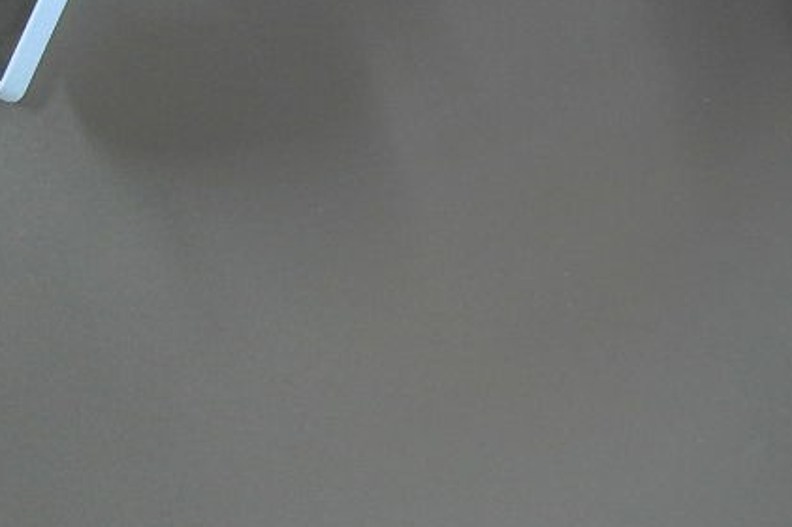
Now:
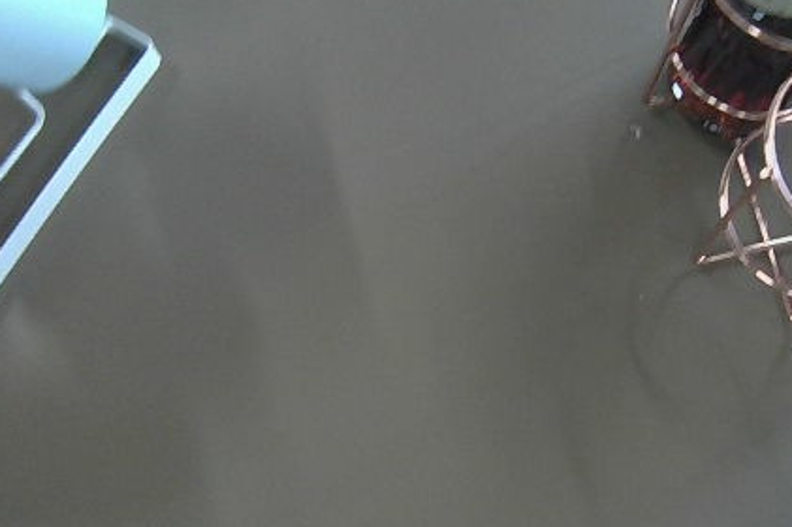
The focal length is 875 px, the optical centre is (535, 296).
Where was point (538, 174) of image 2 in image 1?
out of view
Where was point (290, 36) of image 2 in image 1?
out of view
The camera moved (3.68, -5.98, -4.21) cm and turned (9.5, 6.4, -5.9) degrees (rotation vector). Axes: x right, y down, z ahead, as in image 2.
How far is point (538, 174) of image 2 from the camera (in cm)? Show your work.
Match in image 1: out of view, so can't triangulate
Depth: about 38.5 cm
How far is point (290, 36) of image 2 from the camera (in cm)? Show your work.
Match in image 1: out of view, so can't triangulate
Depth: about 39.4 cm
